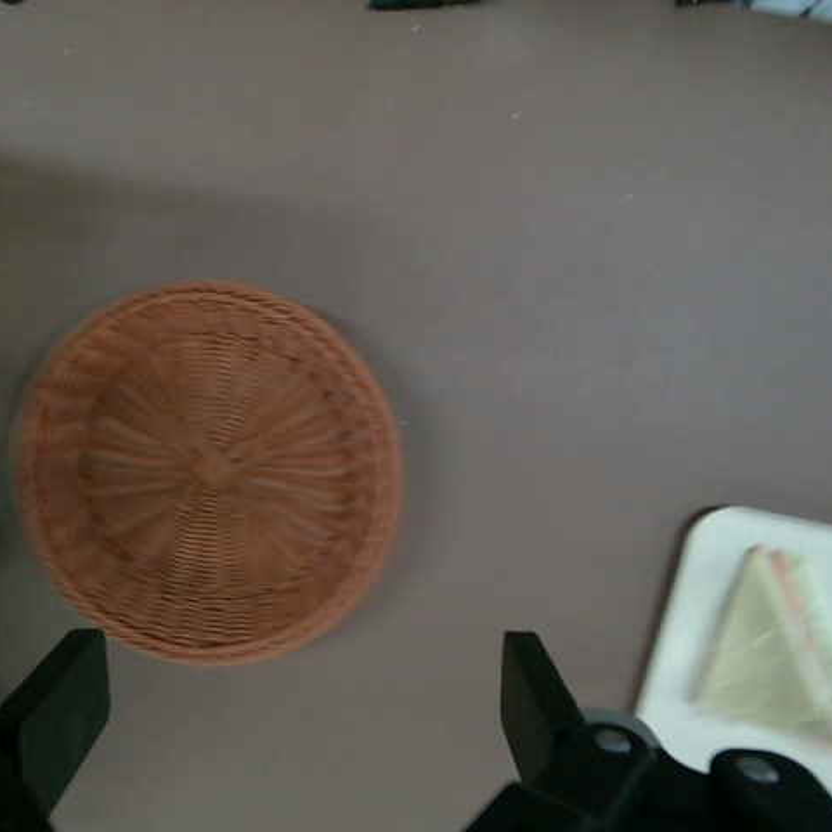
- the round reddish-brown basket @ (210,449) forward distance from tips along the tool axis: 38 cm
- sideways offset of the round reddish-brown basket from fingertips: left by 11 cm
